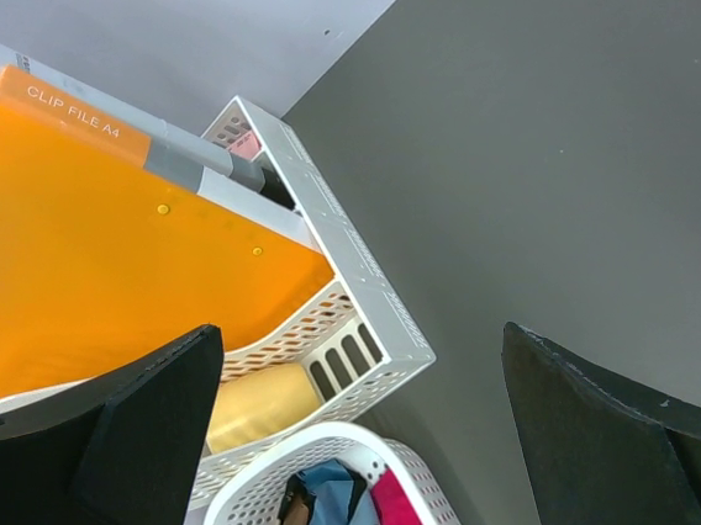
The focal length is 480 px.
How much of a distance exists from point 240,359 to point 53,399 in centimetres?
35.5

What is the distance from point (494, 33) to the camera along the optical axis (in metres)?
0.456

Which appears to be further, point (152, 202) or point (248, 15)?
point (248, 15)

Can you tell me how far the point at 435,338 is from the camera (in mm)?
437

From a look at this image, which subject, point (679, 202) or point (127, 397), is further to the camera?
point (679, 202)

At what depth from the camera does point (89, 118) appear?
0.986 ft

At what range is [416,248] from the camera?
0.462 metres

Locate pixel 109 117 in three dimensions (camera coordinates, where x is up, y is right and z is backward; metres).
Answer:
(0.093, -0.156, -0.313)

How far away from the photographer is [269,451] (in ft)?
1.335

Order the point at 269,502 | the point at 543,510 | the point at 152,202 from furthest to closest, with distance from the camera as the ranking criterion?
the point at 269,502, the point at 152,202, the point at 543,510

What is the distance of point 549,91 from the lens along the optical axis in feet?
1.372

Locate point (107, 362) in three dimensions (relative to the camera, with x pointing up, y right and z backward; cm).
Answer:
(-8.6, -20.7, -41.0)

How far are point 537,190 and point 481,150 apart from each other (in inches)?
2.58

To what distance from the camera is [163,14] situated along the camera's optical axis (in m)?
0.436

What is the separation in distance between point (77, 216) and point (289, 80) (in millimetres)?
309

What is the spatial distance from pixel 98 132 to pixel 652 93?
0.404m

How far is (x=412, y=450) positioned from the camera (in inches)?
16.44

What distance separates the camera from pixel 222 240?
0.386m

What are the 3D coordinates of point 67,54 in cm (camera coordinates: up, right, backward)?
(18.2, -24.9, -42.6)

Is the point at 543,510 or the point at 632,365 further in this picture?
the point at 632,365

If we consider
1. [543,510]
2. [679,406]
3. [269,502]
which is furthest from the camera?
[269,502]

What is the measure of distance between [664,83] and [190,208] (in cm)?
37.5

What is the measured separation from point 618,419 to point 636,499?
1.2 cm
